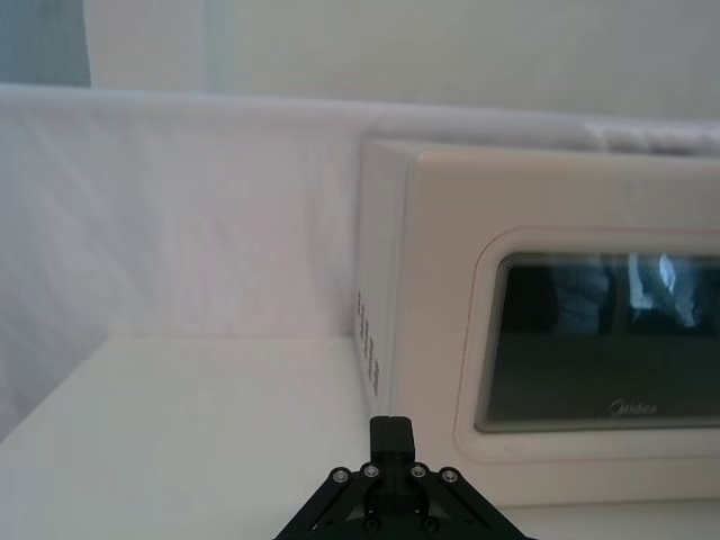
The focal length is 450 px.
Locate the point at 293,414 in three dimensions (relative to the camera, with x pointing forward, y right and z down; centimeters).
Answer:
(43.0, -6.8, 14.0)

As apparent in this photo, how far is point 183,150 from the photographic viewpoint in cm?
49.0

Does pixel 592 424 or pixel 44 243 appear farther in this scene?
pixel 44 243

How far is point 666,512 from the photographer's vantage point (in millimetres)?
326

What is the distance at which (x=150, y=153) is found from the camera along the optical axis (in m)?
0.486

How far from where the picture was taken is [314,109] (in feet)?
1.628

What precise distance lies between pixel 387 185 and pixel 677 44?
62.5 centimetres

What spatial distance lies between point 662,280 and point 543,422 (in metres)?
0.118

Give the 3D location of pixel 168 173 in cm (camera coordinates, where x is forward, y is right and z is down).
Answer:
(49.6, -21.8, -10.7)

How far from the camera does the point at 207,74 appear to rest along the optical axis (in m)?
0.550

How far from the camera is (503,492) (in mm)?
312

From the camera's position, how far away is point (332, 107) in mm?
500

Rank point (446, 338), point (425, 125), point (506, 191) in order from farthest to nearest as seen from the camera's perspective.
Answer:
point (425, 125) > point (446, 338) > point (506, 191)

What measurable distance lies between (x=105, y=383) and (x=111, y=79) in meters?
0.361

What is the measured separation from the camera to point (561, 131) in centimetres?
54.0

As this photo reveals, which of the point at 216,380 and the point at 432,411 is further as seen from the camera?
the point at 216,380

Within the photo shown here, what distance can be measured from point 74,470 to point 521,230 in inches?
14.52

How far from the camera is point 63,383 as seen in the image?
1.467 ft

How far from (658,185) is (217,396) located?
16.08 inches

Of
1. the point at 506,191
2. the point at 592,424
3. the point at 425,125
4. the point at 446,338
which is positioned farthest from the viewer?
the point at 425,125

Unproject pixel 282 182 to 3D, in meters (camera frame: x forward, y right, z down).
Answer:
(0.516, -0.093, -0.101)

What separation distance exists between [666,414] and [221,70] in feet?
1.895

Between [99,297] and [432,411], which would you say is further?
[99,297]
